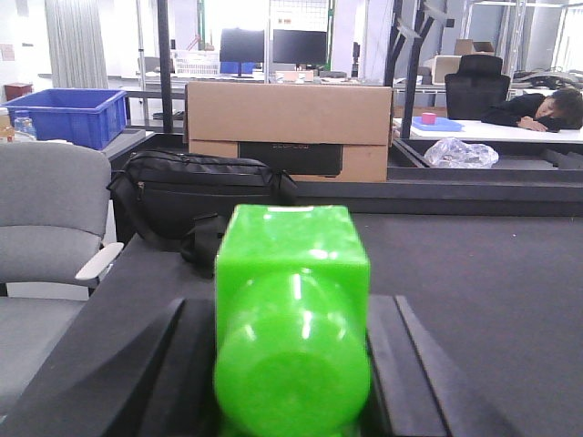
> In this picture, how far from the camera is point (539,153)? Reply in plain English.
Point (539,153) appears at a camera distance of 202.2 cm.
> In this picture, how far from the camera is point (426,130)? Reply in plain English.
Point (426,130) appears at a camera distance of 223.6 cm.
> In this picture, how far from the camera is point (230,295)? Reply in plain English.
Point (230,295) appears at a camera distance of 8.6 cm.
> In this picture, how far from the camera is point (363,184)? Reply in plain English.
Point (363,184) appears at a camera distance of 101.1 cm.
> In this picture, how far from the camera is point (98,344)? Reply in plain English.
Point (98,344) appears at a camera distance of 59.0 cm.
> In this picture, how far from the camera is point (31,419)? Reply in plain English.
Point (31,419) appears at a camera distance of 6.5 cm.
